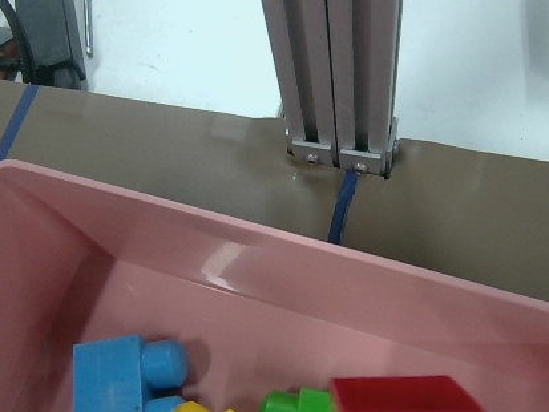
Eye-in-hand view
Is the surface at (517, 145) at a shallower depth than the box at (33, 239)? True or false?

False.

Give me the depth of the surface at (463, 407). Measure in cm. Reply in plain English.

The surface at (463, 407) is at a depth of 14.1 cm.

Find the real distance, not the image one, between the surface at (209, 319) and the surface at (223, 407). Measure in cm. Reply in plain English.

Measured in 3D, the distance from the surface at (209, 319) to the surface at (223, 407) is 5.3 cm.

